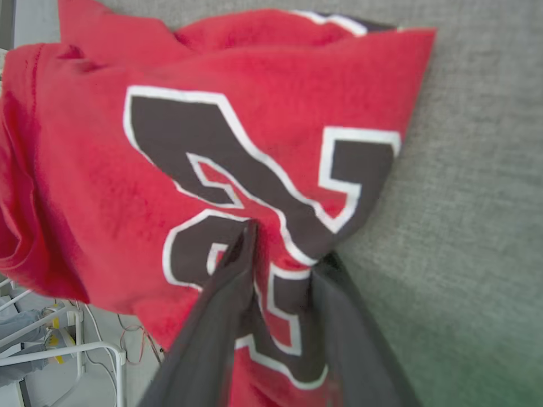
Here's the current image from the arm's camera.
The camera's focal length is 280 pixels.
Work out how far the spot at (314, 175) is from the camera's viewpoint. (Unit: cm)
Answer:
6.4cm
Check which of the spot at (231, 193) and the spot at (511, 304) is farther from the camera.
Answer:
the spot at (231, 193)
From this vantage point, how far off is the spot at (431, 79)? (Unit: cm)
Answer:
5.1cm
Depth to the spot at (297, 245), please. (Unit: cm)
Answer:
7.0cm
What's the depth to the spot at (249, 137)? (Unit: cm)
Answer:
6.9cm
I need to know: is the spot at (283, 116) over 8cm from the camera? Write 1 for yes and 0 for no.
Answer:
0
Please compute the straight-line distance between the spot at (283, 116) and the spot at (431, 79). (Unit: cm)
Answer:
3.0cm
